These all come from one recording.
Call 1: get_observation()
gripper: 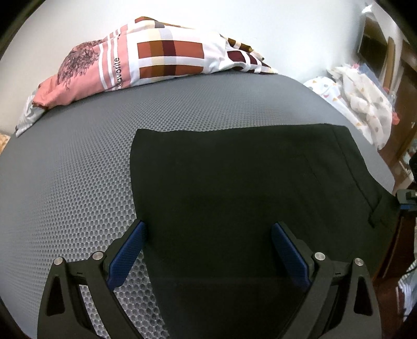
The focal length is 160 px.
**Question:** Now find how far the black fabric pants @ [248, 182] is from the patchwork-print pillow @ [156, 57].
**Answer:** 0.352 m

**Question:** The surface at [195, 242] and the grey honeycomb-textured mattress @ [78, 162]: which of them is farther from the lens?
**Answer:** the grey honeycomb-textured mattress @ [78, 162]

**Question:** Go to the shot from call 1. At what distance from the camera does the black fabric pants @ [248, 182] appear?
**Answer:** 0.134 m

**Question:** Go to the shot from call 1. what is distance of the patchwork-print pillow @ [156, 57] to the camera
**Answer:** 0.280 m

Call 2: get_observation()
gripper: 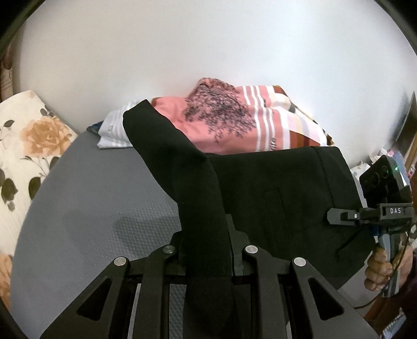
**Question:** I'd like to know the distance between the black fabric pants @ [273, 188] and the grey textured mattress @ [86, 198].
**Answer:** 0.297 m

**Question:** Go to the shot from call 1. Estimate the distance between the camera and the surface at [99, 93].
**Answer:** 0.305 m

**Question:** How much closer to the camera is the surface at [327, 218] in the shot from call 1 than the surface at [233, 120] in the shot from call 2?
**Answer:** 0.245 m

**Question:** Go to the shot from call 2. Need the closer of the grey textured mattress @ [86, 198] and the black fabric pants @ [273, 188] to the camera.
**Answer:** the black fabric pants

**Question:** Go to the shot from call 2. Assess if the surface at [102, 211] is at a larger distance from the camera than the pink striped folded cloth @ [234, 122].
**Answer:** no

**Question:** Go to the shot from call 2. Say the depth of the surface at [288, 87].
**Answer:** 0.449 m

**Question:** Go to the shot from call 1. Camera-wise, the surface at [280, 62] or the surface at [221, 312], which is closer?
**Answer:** the surface at [221, 312]

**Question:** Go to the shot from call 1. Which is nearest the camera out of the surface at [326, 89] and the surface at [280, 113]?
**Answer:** the surface at [280, 113]

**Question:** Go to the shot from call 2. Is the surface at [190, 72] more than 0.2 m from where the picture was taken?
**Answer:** yes

